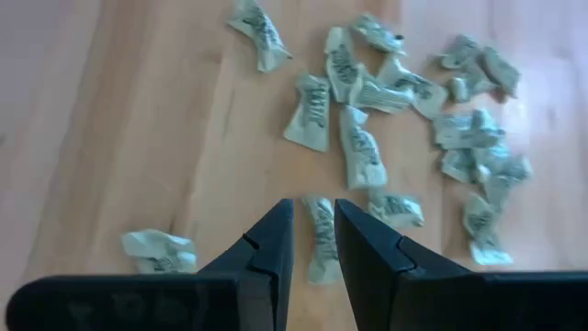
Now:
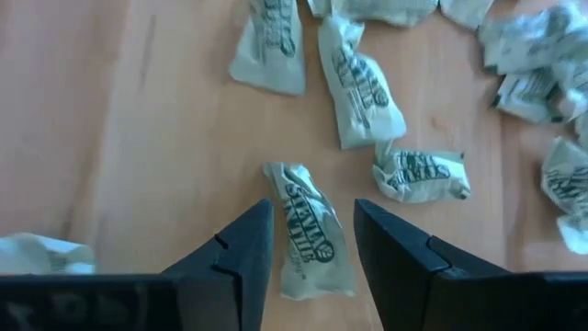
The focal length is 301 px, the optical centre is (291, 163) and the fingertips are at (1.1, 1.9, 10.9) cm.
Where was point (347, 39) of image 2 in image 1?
[359, 123]
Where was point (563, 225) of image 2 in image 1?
[473, 247]
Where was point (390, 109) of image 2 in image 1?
[379, 167]
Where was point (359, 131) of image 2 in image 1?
[361, 179]
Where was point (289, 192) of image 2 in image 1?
[320, 215]
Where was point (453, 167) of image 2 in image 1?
[414, 207]
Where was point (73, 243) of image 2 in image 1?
[184, 238]
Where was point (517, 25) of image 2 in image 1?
[455, 120]
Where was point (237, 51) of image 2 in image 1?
[290, 123]
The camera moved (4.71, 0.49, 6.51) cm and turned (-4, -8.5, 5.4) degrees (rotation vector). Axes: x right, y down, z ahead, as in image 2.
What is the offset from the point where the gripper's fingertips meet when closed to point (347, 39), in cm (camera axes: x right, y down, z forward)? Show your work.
Match in image 1: (359, 123)
Lens distortion: small
Corrected for the turn = (359, 123) rotated by (4, 8.5, -5.4) degrees = (404, 90)
Disparity in x = 404 − 347 = 57 px
Pixels from centre = 404 − 291 = 113 px
Depth = (focal length × move right − pixels from centre × move ahead) / disparity = (301 × 4.71 − 113 × 6.51) / 57 = (1417.71 − 735.63) / 57 = 682.08 / 57 = 12.0 cm
Right of the camera = (x − centre x) × depth / focal length = (347 − 291) × 12.0 / 301 = 2.2 cm
Down from the camera = (y − centre y) × depth / focal length = (39 − 163) × 12.0 / 301 = -4.9 cm
From the fingertips = (right, down, depth) − fingertips = (2.2, -4.9, 12.0) − (1.1, 1.9, 10.9) = (1.1, -6.8, 1.1) cm
Between the fingers? no
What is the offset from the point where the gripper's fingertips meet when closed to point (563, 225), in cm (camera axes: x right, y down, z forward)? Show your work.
Match in image 1: (473, 247)
Lens distortion: small
Corrected for the turn = (473, 247) rotated by (4, 8.5, -5.4) degrees = (544, 212)
Disparity in x = 544 − 563 = -19 px
Pixels from centre = 544 − 291 = 253 px
Depth = (focal length × move right − pixels from centre × move ahead) / disparity = (301 × 4.71 − 253 × 6.51) / (-19) = (1417.71 − 1647.03) / (-19) = -229.32 / (-19) = 12.1 cm
Right of the camera ≈ 11.1 cm
Down from the camera ≈ 2.5 cm
From the fingertips = (right, down, depth) − fingertips = (11.1, 2.5, 12.1) − (1.1, 1.9, 10.9) = (10.0, 0.6, 1.2) cm
Between the fingers? no
